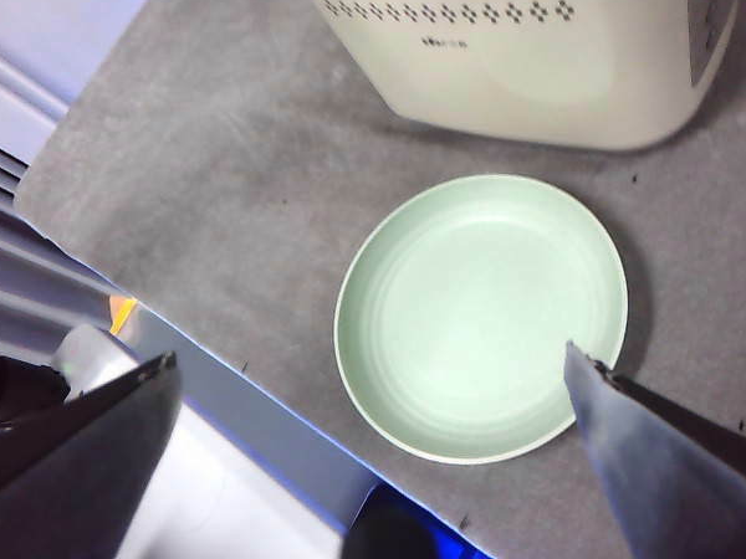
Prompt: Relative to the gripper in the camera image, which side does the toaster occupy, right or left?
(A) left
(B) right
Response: B

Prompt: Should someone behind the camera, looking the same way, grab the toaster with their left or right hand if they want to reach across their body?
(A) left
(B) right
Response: A

